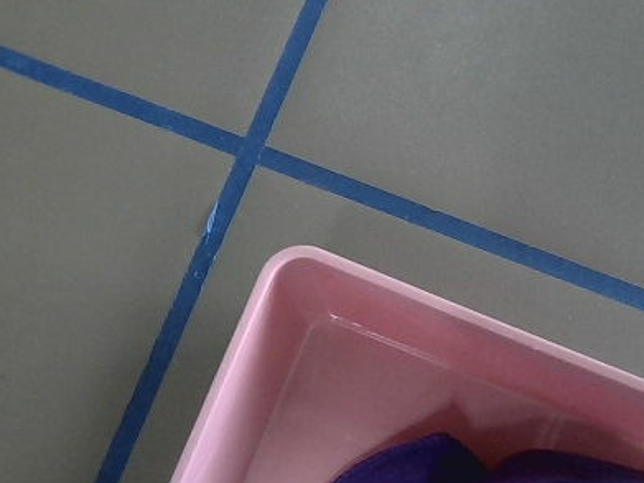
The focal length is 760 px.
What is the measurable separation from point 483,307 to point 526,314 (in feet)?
0.07

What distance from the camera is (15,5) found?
39.8cm

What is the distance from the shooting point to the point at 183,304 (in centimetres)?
36.1

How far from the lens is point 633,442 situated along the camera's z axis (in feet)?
1.07

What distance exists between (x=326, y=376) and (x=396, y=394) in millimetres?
33

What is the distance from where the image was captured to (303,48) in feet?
1.26

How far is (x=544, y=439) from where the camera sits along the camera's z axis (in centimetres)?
33.5

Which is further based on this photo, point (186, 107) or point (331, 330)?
point (186, 107)

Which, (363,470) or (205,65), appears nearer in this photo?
(363,470)

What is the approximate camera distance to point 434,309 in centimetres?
25.3

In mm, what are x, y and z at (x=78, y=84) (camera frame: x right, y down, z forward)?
(-117, -75, 387)

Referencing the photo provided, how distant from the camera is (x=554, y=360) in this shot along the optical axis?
253 millimetres

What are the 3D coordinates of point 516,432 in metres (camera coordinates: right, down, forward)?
(0.089, 0.087, 0.337)

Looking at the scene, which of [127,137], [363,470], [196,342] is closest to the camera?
[363,470]

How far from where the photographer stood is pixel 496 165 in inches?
14.45

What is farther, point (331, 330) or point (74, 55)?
point (74, 55)

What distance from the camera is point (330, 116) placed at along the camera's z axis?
37.7cm

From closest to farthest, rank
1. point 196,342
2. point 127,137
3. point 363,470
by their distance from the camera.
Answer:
1. point 363,470
2. point 196,342
3. point 127,137

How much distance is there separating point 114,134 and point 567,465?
260mm

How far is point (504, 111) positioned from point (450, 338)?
0.446 ft

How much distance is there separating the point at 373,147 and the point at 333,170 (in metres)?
0.02

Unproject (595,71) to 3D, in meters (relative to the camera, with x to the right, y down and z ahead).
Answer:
(0.136, -0.085, 0.375)

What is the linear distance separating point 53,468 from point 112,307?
0.250 ft
